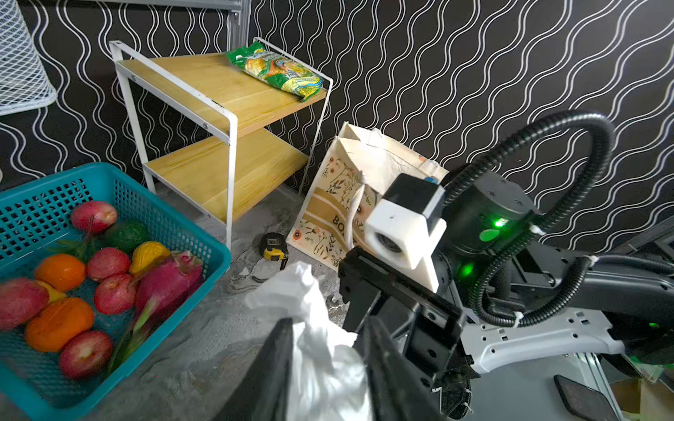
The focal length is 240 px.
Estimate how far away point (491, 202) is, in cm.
18.3
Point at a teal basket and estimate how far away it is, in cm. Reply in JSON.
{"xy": [101, 177], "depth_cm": 47.5}
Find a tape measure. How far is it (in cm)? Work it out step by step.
Location: (272, 243)
Edge pixels: (261, 238), (287, 256)
Size in pixels = sqrt((287 - 261)**2 + (256 - 238)**2) = 32 px
Physical size ~ 7.6 cm
Depth = focal length * physical size / size in pixels = 240 * 7.6 / 32 = 57.0 cm
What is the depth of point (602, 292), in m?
0.252
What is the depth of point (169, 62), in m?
0.370
